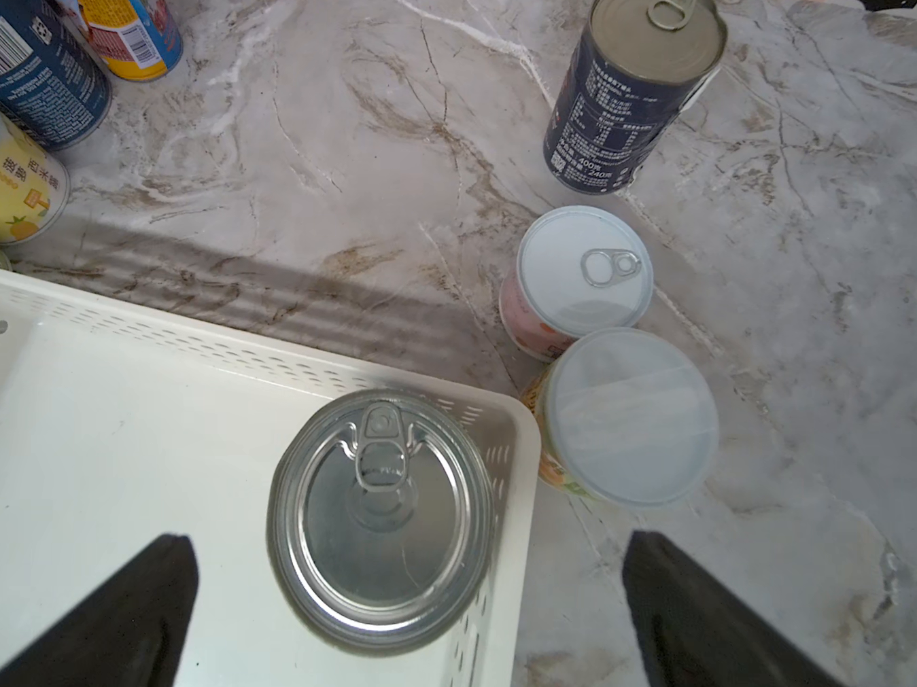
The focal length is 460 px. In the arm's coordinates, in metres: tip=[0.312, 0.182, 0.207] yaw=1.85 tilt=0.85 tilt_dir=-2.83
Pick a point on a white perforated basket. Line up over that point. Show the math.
White perforated basket: pixel (75, 424)
Where the gripper would land: (425, 529)
Gap right in the picture ≈ -0.221 m
Gap up in the picture ≈ 0.049 m
Picture right, in the arm's axes = (cos(yaw), sin(yaw)) = (cos(1.85), sin(1.85)) = (-0.276, 0.961)
Picture up, in the arm's axes = (-sin(yaw), cos(yaw)) = (-0.961, -0.276)
Move = gap right × picture right + gap up × picture up = -0.221 × (-0.276, 0.961) + 0.049 × (-0.961, -0.276) = (0.014, -0.226) m
Target = tip + move = (0.312, 0.182) + (0.014, -0.226) = (0.326, -0.044) m
Length of the move = √(0.014² + (-0.226)²) = 0.226 m
Already lined up (within 0.02 m)? 0.226 ≥ 0.02, so no
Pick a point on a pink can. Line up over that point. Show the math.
Pink can: pixel (578, 285)
Where the gripper would land: (425, 529)
Gap right in the picture ≈ 0.085 m
Gap up in the picture ≈ 0.112 m
Picture right, in the arm's axes = (cos(yaw), sin(yaw)) = (cos(1.85), sin(1.85)) = (-0.276, 0.961)
Picture up, in the arm's axes = (-sin(yaw), cos(yaw)) = (-0.961, -0.276)
Move = gap right × picture right + gap up × picture up = 0.085 × (-0.276, 0.961) + 0.112 × (-0.961, -0.276) = (-0.131, 0.051) m
Target = tip + move = (0.312, 0.182) + (-0.131, 0.051) = (0.181, 0.233) m
Length of the move = √((-0.131)² + 0.051²) = 0.141 m
Already lined up (within 0.02 m)? 0.141 ≥ 0.02, so no
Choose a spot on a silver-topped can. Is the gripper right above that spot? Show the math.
Silver-topped can: pixel (378, 503)
Where the gripper would land: (425, 529)
Gap right in the picture ≈ -0.017 m
Gap up in the picture ≈ 0.009 m
Picture right, in the arm's axes = (cos(yaw), sin(yaw)) = (cos(1.85), sin(1.85)) = (-0.276, 0.961)
Picture up, in the arm's axes = (-sin(yaw), cos(yaw)) = (-0.961, -0.276)
Move = gap right × picture right + gap up × picture up = -0.017 × (-0.276, 0.961) + 0.009 × (-0.961, -0.276) = (-0.004, -0.019) m
Target = tip + move = (0.312, 0.182) + (-0.004, -0.019) = (0.308, 0.163) m
Length of the move = √((-0.004)² + (-0.019)²) = 0.019 m
Lined up (within 0.02 m)? 0.019 < 0.02, so yes
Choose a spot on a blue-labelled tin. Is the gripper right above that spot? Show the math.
Blue-labelled tin: pixel (650, 45)
Where the gripper would land: (425, 529)
Gap right in the picture ≈ 0.123 m
Gap up in the picture ≈ 0.223 m
Picture right, in the arm's axes = (cos(yaw), sin(yaw)) = (cos(1.85), sin(1.85)) = (-0.276, 0.961)
Picture up, in the arm's axes = (-sin(yaw), cos(yaw)) = (-0.961, -0.276)
Move = gap right × picture right + gap up × picture up = 0.123 × (-0.276, 0.961) + 0.223 × (-0.961, -0.276) = (-0.248, 0.057) m
Target = tip + move = (0.312, 0.182) + (-0.248, 0.057) = (0.064, 0.239) m
Length of the move = √((-0.248)² + 0.057²) = 0.254 m
Lined up (within 0.02 m)? 0.254 ≥ 0.02, so no
